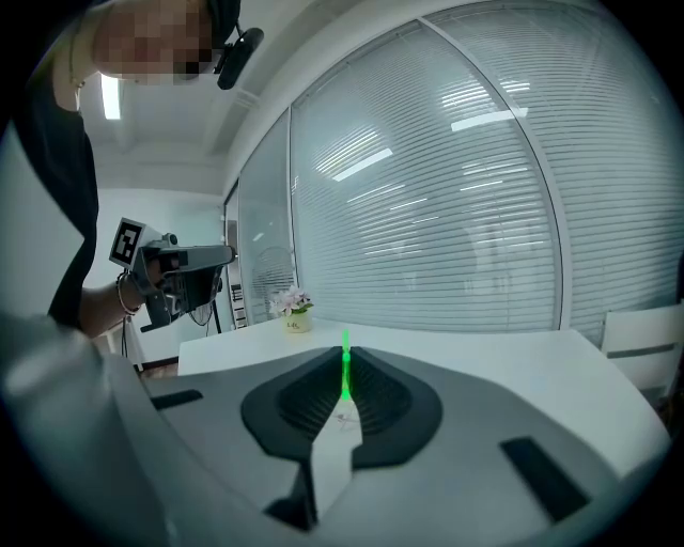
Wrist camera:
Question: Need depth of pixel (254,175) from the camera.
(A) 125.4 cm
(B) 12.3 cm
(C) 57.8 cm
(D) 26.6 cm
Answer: (A)

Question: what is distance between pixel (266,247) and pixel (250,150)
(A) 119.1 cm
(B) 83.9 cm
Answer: (A)

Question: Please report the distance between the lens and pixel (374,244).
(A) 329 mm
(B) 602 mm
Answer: (B)

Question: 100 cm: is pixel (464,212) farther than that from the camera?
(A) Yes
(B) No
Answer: (B)

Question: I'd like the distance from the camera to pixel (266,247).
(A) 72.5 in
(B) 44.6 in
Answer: (B)

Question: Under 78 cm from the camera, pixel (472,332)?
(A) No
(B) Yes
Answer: (B)

